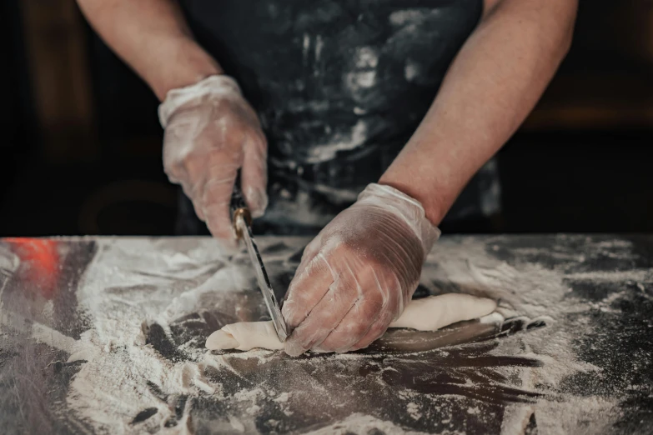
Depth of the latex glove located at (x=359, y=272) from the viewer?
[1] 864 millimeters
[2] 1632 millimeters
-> 1
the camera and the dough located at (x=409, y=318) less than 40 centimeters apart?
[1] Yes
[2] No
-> 2
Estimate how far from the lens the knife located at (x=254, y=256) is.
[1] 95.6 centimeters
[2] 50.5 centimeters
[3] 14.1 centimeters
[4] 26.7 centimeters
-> 1
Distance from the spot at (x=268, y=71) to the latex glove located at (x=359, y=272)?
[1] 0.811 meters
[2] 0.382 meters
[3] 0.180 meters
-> 2
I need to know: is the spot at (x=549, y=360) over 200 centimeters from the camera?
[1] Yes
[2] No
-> 2
